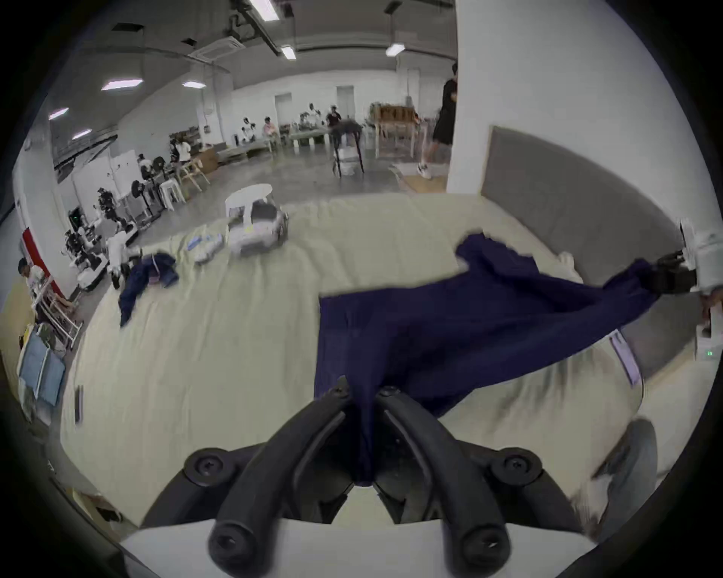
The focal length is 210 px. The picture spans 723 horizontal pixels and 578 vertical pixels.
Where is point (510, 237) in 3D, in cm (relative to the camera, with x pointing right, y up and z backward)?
(52.7, 18.7, -62.8)

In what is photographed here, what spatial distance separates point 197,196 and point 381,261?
14.263 ft

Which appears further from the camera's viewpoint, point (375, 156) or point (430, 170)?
point (375, 156)

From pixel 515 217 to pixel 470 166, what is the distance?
20.01 inches

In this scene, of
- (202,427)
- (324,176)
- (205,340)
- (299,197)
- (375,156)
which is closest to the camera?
(202,427)

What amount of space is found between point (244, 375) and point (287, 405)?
0.104 m

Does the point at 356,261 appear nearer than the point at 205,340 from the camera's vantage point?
No

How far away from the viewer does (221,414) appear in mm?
275

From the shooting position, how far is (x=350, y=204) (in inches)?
31.54

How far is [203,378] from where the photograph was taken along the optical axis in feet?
1.041

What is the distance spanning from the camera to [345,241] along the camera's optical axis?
0.607 m

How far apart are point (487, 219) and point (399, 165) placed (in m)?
2.816

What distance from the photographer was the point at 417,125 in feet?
10.440

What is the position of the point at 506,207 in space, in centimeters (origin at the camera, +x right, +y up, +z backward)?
(63.6, 36.3, -75.7)

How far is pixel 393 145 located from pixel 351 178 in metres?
2.663

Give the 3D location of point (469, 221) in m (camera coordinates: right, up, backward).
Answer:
(0.396, 0.254, -0.698)

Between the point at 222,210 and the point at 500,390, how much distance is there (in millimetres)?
3019

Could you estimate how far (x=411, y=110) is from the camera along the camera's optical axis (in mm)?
2933

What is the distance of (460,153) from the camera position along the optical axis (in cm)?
107.0

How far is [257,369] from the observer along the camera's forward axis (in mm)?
340

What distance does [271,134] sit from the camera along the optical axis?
521.4 cm

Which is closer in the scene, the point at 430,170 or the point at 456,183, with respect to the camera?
the point at 456,183

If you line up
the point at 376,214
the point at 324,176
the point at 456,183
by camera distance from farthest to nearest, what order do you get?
the point at 324,176 → the point at 456,183 → the point at 376,214
